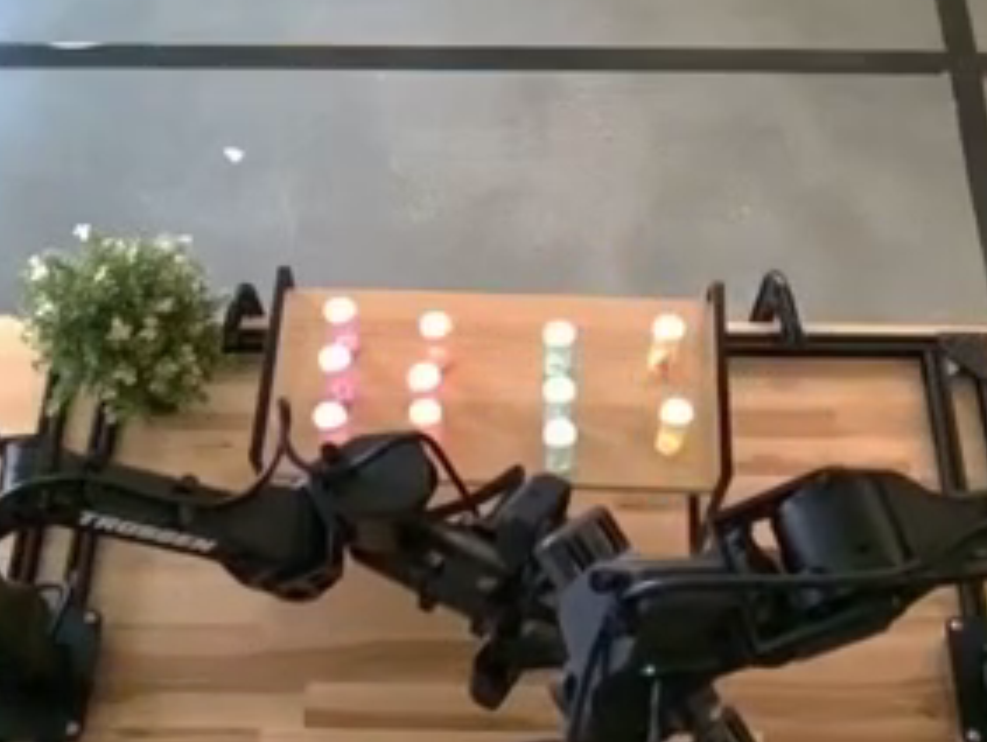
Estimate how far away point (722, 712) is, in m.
0.670
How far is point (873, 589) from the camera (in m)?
0.511
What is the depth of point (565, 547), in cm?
65.2
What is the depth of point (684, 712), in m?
0.670
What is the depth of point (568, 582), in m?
0.653
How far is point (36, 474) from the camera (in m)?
0.682
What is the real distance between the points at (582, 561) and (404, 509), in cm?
13.0
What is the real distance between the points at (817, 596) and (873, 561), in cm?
3.1
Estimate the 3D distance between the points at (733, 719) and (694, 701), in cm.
2.6
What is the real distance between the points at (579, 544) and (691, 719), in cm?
12.6
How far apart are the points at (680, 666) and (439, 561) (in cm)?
25.1
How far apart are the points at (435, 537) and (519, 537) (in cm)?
8.8
